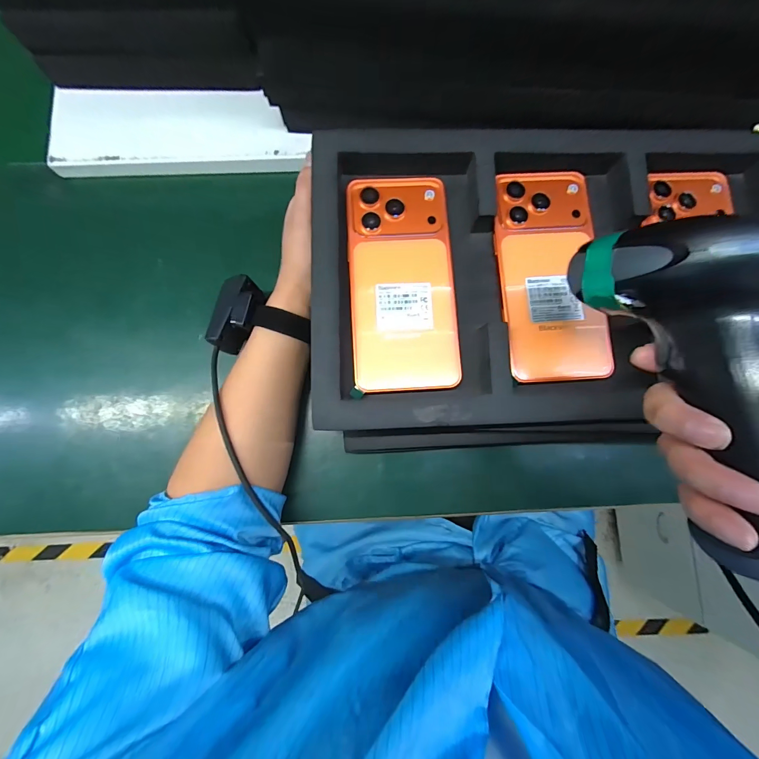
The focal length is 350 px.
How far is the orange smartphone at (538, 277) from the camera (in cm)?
26.2
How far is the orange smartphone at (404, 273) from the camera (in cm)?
25.7
